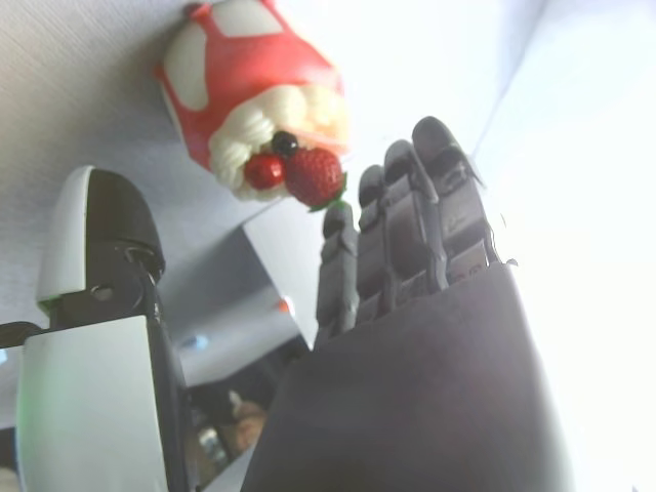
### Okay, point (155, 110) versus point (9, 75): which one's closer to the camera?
point (9, 75)

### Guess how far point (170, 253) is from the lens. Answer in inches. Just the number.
9.0

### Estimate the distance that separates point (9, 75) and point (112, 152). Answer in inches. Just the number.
1.7

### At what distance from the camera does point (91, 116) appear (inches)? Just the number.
4.8

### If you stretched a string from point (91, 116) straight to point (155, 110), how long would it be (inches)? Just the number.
0.9

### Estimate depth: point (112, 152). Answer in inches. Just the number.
5.5

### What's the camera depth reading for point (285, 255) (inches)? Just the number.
9.2

